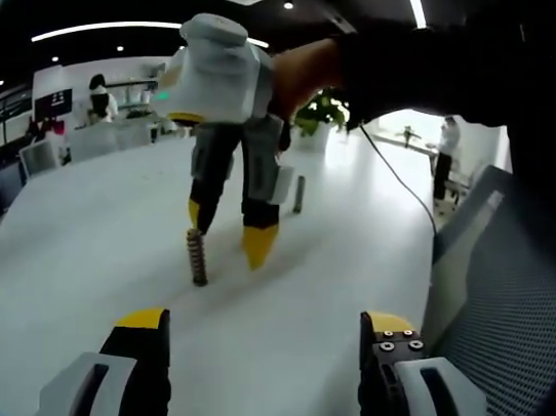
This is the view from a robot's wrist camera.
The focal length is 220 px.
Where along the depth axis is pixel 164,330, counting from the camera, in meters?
0.08 m
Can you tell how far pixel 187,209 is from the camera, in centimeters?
33 cm
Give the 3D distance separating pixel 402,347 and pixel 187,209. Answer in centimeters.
34 cm
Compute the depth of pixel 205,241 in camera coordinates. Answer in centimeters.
26 cm
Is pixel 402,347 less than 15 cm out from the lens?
yes
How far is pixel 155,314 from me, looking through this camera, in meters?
0.09 m
